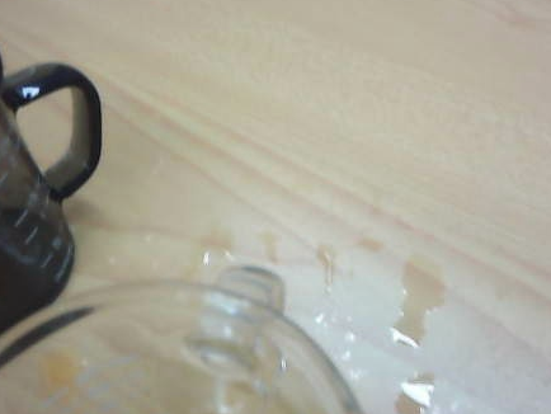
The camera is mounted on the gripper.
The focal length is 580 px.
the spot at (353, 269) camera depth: 16 centimeters.
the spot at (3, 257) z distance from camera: 13 centimeters.
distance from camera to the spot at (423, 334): 14 centimeters.
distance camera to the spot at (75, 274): 16 centimeters.
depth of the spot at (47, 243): 15 centimeters.
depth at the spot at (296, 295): 15 centimeters.
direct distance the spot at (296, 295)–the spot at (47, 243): 7 centimeters.
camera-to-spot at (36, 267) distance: 14 centimeters.
